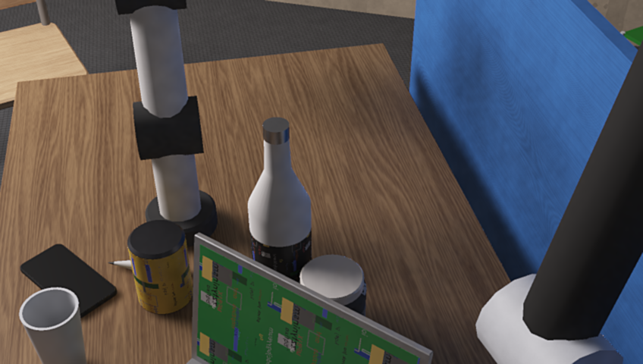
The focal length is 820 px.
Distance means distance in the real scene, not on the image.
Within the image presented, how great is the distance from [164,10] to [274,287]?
0.39 m

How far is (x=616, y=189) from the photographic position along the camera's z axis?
72.4 centimetres

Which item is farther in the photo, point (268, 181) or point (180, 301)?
point (180, 301)

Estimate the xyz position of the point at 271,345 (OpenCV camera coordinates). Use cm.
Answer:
(-5.6, 18.4, 93.0)

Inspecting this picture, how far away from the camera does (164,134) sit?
3.577 feet

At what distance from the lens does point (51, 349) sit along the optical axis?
957mm

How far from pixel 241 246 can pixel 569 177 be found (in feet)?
1.54

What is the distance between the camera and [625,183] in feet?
2.35

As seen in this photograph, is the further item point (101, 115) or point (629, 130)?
point (101, 115)

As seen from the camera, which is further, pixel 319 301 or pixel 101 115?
pixel 101 115

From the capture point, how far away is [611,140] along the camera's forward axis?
72.0 centimetres

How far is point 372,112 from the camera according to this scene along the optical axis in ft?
4.85

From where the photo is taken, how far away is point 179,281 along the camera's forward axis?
42.31 inches

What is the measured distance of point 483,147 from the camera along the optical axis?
1377 mm

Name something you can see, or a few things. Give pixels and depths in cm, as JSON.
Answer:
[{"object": "bottle", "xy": [280, 208], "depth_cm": 95.7}, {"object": "can", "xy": [161, 266], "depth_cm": 104.2}, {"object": "phone", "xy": [70, 277], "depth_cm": 114.5}]

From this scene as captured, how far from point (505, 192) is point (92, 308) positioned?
2.134 feet

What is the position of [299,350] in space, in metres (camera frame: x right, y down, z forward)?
(-0.025, 0.186, 0.907)

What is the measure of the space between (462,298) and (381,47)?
0.69 m
